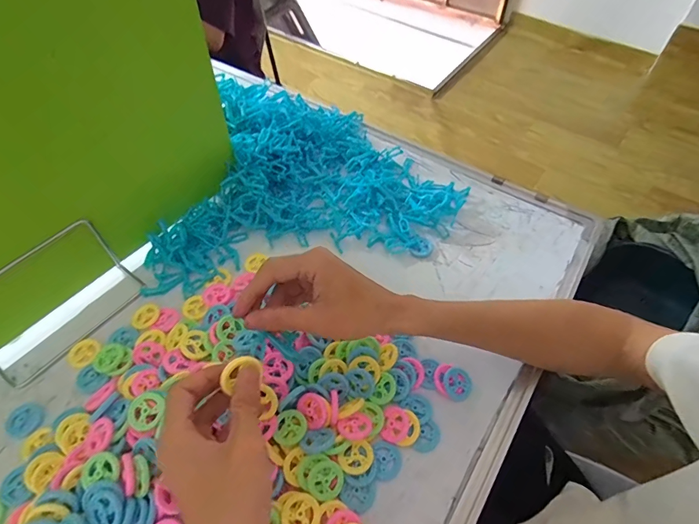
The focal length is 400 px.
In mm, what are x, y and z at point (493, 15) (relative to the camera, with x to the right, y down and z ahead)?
(616, -1053, 1715)

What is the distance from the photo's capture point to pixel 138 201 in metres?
0.48

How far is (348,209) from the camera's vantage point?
0.51 m

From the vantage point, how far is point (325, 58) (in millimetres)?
1710

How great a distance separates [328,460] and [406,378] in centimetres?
10.0

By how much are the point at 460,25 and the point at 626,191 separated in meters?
1.14

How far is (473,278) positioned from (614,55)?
1.64m

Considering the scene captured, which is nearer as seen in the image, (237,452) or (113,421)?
(237,452)

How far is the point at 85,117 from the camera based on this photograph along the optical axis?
44.7 centimetres

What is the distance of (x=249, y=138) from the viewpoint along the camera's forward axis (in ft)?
1.72

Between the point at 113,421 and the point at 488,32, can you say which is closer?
the point at 113,421

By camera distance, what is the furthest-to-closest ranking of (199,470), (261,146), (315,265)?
(261,146) > (315,265) > (199,470)

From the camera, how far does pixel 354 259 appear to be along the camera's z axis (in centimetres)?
48.7

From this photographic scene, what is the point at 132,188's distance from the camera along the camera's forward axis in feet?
1.55

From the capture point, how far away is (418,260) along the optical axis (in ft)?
1.57

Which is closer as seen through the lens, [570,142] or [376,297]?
[376,297]

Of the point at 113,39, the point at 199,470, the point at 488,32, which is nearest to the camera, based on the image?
the point at 199,470

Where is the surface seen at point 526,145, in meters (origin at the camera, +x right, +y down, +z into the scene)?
(0.598, -0.394, 1.360)

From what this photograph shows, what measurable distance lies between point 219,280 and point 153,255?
8.7 centimetres

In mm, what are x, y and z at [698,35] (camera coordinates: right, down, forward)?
(1120, -727, 1291)

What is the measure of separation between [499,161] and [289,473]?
128.5cm

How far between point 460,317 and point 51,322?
0.42 m

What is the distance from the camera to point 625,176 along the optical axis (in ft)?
4.25
